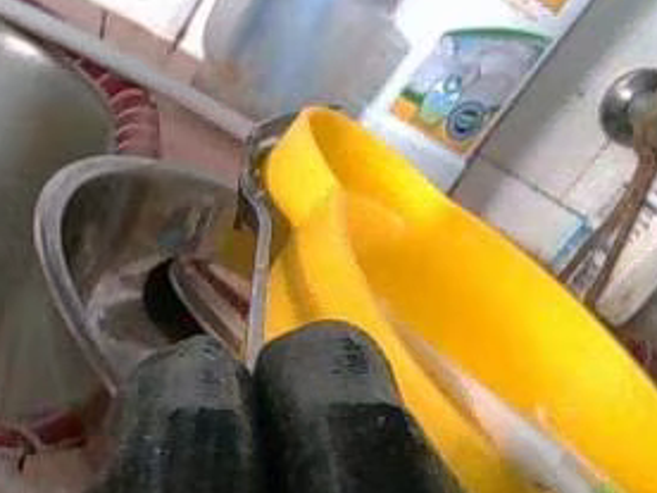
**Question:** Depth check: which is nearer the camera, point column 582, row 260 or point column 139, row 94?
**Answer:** Point column 139, row 94.

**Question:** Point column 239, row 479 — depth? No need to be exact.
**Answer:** 7 cm.

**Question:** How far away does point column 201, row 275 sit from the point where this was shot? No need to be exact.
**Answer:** 26 cm.

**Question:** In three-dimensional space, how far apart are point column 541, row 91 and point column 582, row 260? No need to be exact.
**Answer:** 10 cm.

